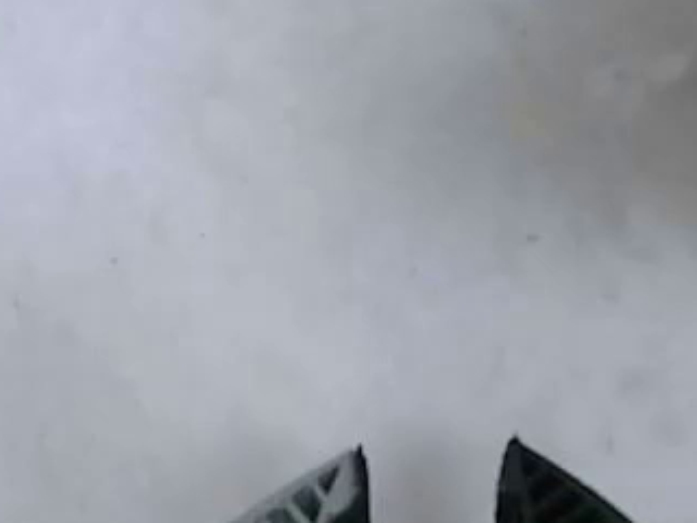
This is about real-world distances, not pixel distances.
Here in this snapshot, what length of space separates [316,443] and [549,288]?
43 millimetres

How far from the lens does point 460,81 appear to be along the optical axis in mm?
154

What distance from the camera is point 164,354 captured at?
0.162 meters

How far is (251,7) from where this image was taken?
166 millimetres

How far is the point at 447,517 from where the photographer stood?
0.144m

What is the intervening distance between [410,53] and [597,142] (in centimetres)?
3.3

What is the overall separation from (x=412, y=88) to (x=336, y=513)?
0.229ft

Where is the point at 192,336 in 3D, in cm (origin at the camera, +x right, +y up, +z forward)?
(-2.5, -1.2, 16.1)

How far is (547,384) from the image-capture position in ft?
0.471

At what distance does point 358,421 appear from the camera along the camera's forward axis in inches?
5.94

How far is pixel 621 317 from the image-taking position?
142 mm

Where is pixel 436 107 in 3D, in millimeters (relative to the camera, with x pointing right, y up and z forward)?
(14, 24, 154)

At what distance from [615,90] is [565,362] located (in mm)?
41

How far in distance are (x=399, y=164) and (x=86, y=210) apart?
2.15 inches

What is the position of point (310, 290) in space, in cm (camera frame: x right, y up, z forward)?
(-0.6, -0.5, 15.6)

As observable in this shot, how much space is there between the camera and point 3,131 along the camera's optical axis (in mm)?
176

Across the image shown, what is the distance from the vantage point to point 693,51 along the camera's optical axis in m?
0.144
